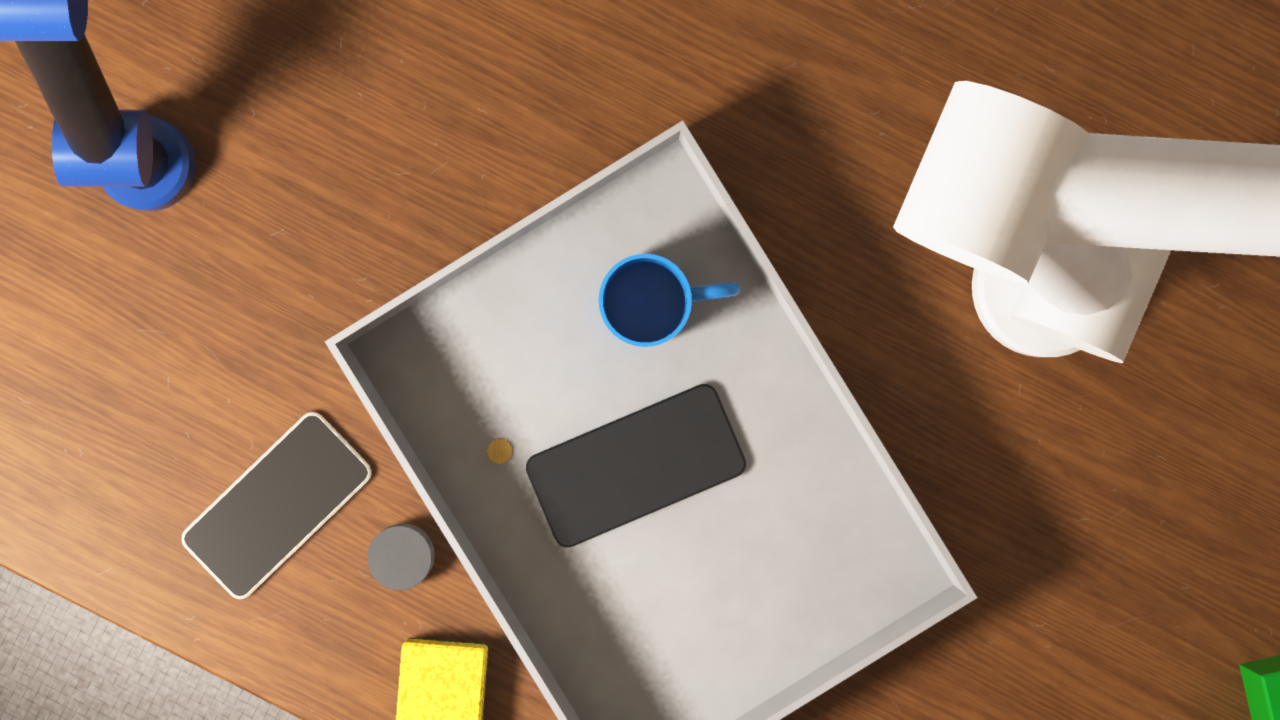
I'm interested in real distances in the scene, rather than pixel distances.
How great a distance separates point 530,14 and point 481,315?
22.7 centimetres

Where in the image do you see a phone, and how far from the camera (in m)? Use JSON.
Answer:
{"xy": [276, 505], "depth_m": 1.708}

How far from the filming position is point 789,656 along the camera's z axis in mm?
1714

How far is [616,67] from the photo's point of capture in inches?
67.49

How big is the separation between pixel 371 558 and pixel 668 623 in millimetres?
225

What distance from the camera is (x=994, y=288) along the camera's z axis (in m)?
1.680

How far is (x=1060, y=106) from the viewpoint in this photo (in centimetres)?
171.4

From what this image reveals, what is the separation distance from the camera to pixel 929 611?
5.474ft

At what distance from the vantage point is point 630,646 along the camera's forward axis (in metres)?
1.714

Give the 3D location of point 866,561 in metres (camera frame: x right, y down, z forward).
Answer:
(0.169, 0.150, 1.714)

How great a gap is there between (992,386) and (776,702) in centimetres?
28.4

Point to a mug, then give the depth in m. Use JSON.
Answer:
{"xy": [651, 299], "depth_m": 1.708}

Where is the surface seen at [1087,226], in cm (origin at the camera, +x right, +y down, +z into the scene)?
(24.2, -7.2, 124.6)

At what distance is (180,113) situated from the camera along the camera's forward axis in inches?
67.50

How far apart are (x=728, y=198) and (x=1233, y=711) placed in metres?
0.541

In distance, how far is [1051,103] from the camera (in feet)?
5.625
